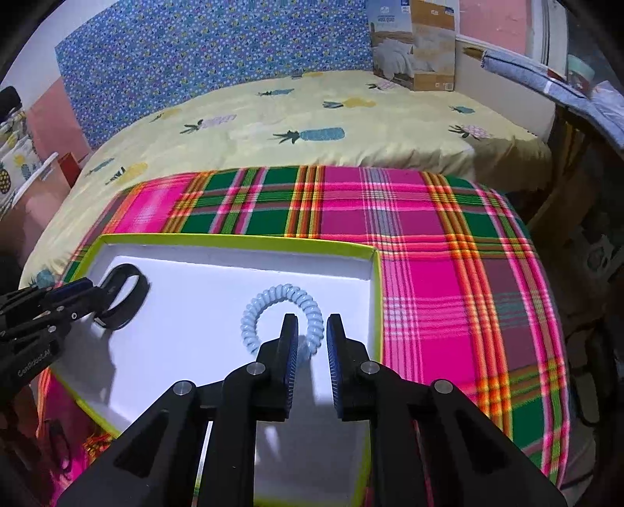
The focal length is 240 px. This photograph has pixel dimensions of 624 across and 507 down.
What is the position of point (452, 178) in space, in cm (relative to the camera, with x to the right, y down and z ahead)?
(16.6, -9.7, 23.4)

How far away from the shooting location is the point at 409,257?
0.584ft

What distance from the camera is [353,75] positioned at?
3.215ft

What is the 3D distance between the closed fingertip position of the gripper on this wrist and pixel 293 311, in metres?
0.030

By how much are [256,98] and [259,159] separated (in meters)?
0.615

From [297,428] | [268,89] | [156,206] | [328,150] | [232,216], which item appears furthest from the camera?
[268,89]

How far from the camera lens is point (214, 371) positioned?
0.133m

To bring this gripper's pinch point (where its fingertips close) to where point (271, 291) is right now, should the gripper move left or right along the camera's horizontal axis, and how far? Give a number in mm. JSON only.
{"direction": "left", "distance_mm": 27}

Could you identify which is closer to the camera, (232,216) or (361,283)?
(361,283)

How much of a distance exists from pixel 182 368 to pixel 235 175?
221 mm

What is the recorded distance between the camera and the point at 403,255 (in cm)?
18.0

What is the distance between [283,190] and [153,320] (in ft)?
0.576

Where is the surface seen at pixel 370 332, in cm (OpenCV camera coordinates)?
(3.6, 4.3, 13.8)

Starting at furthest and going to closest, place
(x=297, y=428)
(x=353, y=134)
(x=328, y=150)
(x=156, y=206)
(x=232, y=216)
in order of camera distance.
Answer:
(x=353, y=134)
(x=328, y=150)
(x=156, y=206)
(x=232, y=216)
(x=297, y=428)

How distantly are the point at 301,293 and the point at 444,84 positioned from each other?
1346 mm

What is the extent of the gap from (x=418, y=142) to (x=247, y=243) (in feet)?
1.582

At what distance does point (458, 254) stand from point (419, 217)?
0.051 metres

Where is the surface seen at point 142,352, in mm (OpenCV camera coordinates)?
(-127, 69, 140)

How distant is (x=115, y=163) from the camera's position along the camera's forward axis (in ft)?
1.953

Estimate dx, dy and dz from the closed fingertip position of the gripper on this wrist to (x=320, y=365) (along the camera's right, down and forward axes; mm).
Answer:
(5, 25, 5)

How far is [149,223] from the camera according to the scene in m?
0.234

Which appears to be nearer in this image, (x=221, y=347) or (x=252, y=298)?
(x=221, y=347)

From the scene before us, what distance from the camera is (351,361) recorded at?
0.083 m

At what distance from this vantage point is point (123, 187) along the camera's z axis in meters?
0.459

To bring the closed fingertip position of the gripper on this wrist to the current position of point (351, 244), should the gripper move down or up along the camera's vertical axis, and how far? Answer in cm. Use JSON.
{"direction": "up", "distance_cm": 4.7}

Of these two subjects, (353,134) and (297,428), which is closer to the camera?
(297,428)

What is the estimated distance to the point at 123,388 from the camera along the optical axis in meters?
0.121
